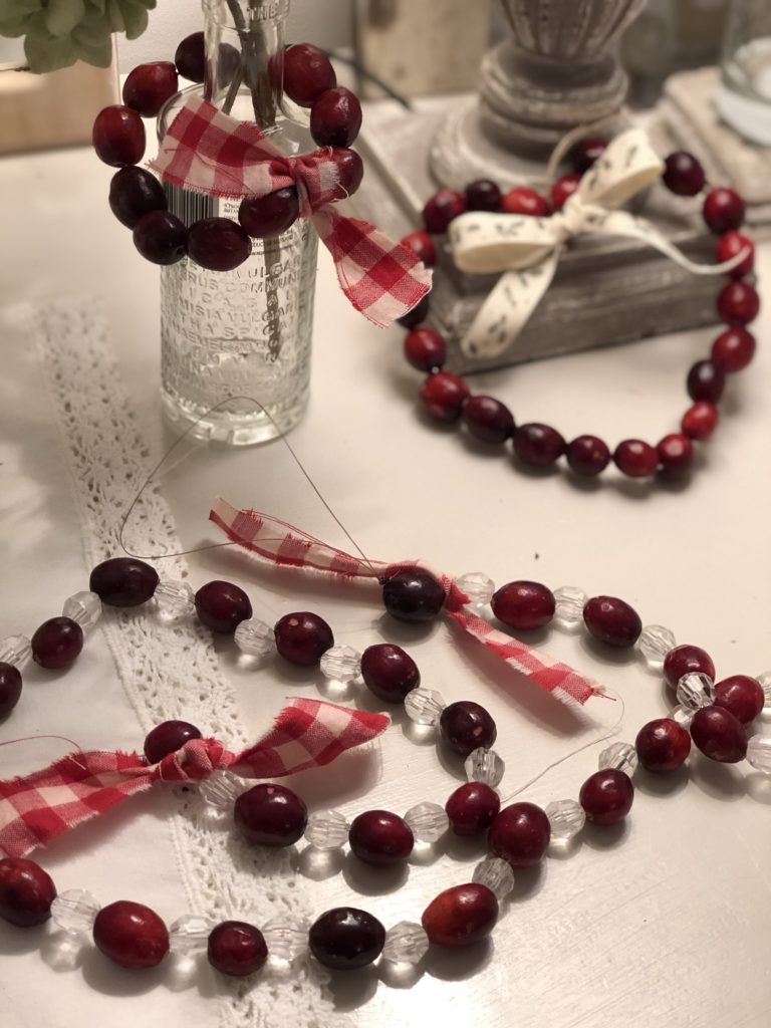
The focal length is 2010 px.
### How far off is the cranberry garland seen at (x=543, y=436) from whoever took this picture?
26.6 in

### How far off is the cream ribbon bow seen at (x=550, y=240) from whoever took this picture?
27.7 in

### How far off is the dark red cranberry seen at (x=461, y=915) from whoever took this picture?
21.4 in

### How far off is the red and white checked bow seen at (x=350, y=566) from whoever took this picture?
24.9 in

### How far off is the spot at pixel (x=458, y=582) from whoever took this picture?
24.8 in

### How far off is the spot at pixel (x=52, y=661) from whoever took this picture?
23.6 in

